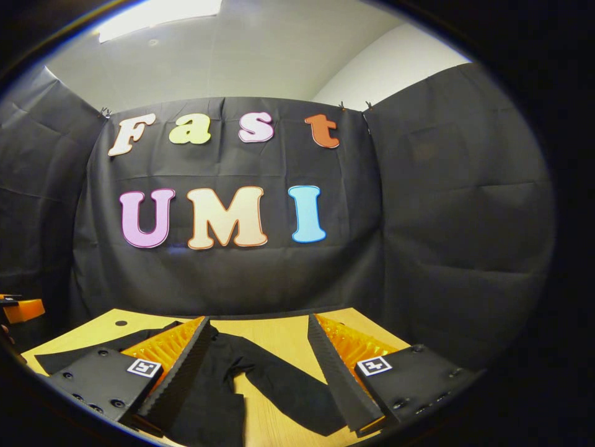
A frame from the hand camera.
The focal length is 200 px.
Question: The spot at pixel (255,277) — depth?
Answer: around 84.6 centimetres

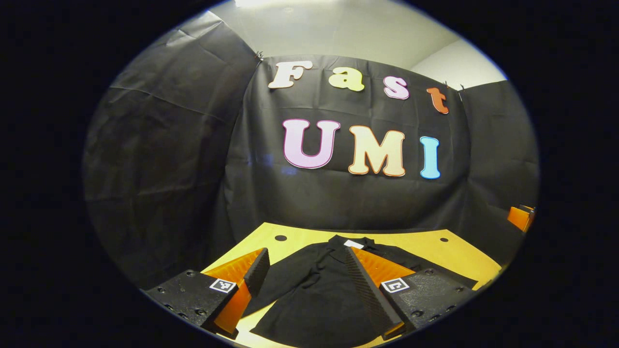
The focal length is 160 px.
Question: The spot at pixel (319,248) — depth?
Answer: around 50.7 centimetres

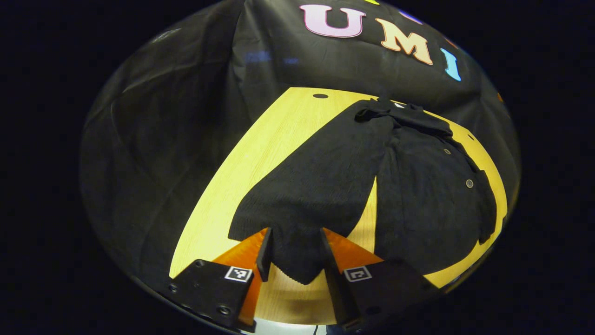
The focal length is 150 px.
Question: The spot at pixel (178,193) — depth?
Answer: around 35.8 centimetres

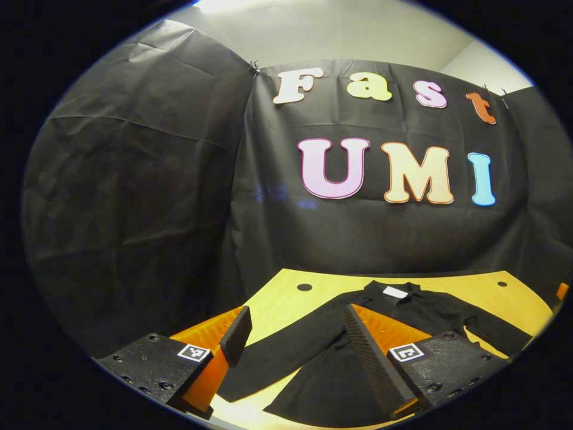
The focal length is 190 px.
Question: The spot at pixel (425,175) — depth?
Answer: around 62.8 centimetres

